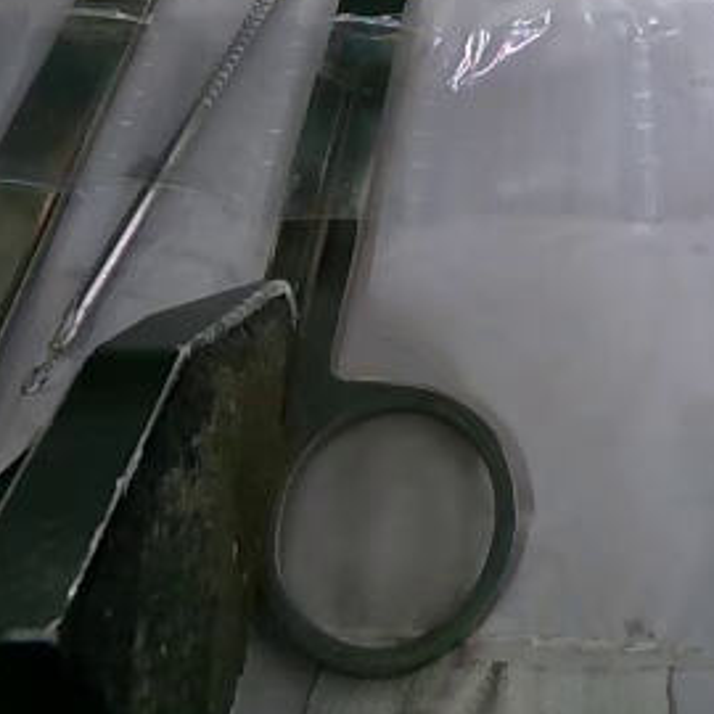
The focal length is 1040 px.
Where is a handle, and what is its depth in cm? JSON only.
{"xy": [347, 403], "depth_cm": 9.0}
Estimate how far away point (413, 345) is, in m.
0.09
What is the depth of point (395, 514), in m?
0.08
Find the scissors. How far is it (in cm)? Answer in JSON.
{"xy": [318, 241], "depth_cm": 10.1}
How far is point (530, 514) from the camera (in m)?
0.08
